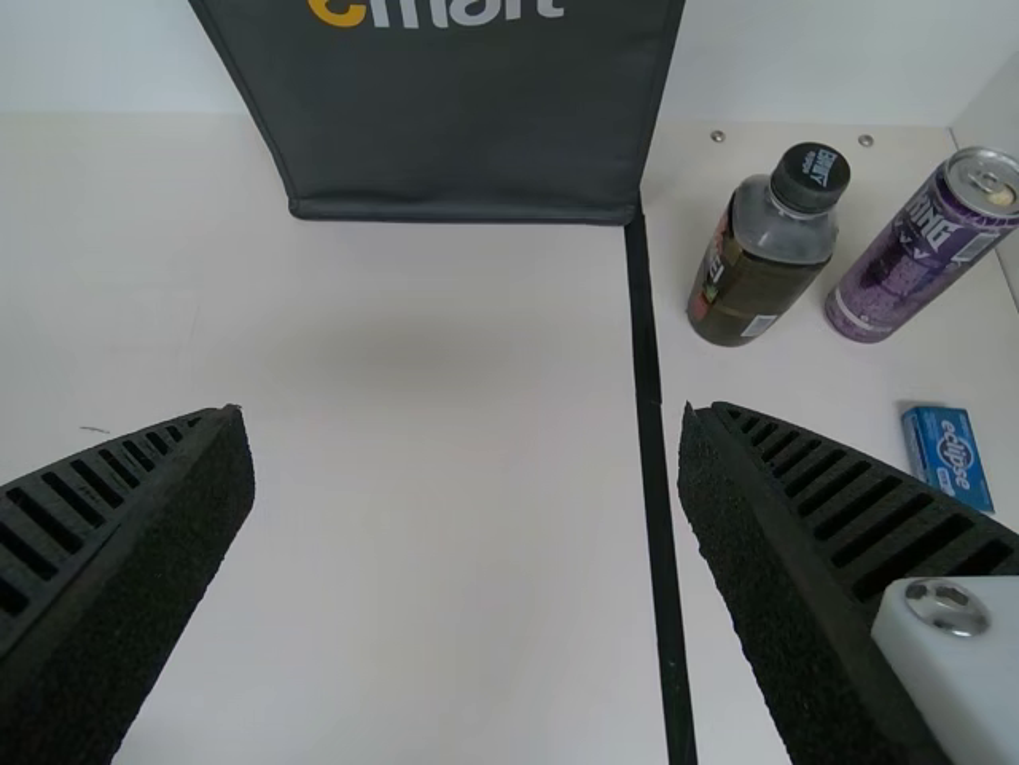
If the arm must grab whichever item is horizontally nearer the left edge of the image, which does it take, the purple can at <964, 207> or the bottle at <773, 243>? the bottle
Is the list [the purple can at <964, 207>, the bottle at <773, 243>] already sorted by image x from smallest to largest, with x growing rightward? no
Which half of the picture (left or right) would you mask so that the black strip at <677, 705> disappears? right
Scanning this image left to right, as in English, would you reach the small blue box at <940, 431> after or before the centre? after
